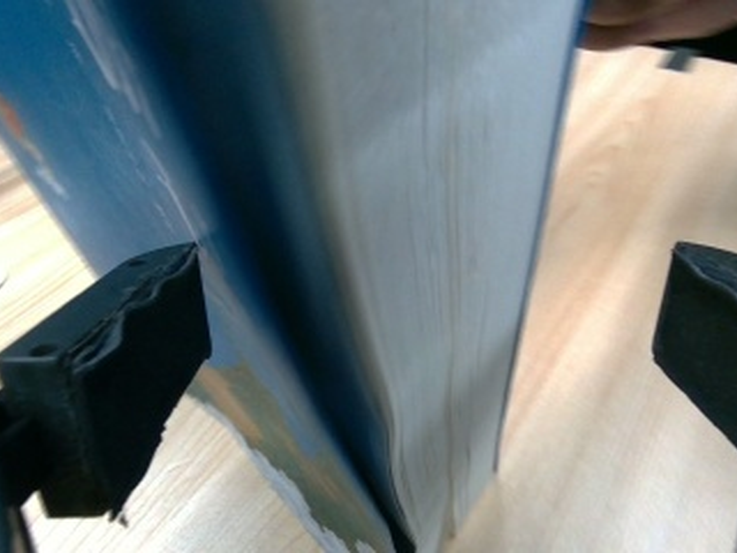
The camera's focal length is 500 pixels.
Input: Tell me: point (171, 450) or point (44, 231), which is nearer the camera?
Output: Point (171, 450)
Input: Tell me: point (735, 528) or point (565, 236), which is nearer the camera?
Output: Point (735, 528)
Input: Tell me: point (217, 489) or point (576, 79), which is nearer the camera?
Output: Point (217, 489)
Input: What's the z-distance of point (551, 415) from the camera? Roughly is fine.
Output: 205 millimeters
